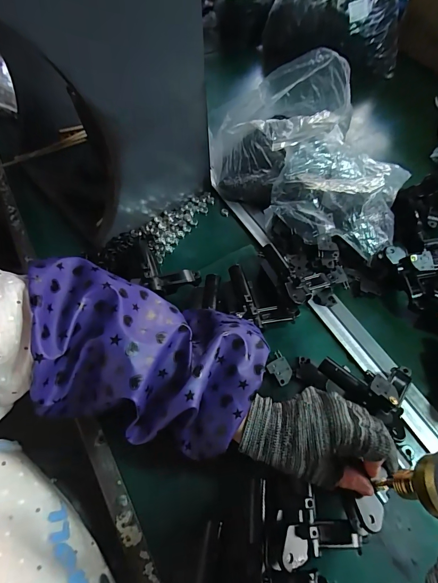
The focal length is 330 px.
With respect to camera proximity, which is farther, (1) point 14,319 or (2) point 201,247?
(2) point 201,247

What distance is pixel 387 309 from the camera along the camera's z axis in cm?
41.2

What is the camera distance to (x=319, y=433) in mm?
243

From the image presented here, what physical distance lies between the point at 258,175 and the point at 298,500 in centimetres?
41.2

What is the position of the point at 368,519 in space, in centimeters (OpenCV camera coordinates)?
(12.1, 18.4, 25.3)

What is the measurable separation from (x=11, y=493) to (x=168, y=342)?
0.456ft

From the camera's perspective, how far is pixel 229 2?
0.74m

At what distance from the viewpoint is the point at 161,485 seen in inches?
12.29

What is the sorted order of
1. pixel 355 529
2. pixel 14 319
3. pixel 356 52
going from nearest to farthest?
1. pixel 14 319
2. pixel 355 529
3. pixel 356 52

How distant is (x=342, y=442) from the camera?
236 millimetres

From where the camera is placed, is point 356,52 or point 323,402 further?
point 356,52

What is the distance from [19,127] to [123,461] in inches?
25.36

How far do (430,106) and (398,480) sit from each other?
75.0 centimetres

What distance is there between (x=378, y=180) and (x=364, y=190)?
1.44 inches

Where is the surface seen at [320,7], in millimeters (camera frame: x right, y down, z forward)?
(205, -566, 645)

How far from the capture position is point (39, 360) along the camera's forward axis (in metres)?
0.22

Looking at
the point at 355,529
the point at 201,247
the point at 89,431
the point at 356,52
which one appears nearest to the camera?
the point at 355,529

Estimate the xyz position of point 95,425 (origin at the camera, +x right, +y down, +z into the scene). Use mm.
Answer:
(-125, 139, 343)

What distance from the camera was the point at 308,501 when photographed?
259mm

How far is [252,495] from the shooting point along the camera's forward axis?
0.28 metres

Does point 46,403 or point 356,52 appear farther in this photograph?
point 356,52

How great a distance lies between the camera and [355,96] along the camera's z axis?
28.75 inches

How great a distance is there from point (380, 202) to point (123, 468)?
43.8 cm
